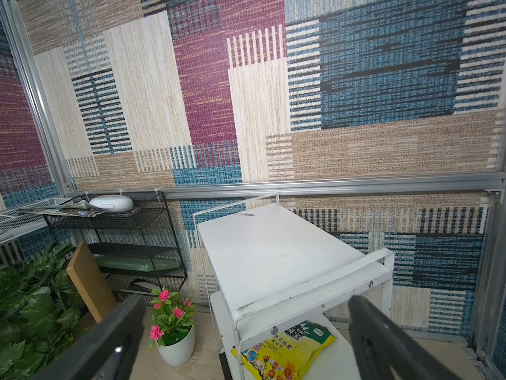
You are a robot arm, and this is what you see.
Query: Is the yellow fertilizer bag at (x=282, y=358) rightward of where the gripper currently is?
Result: Yes.
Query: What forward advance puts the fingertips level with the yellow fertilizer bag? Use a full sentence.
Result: Along the gripper's pointing direction, the yellow fertilizer bag lies ahead of the fingertips by 12.9 centimeters.
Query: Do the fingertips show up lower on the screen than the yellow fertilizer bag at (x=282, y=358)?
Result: No.
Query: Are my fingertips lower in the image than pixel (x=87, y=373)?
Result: No.
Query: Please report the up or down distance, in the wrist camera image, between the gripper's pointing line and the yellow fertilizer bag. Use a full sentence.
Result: Seen from the wrist camera, the yellow fertilizer bag sits off the gripper axis vertically, at 29.0 centimeters down.
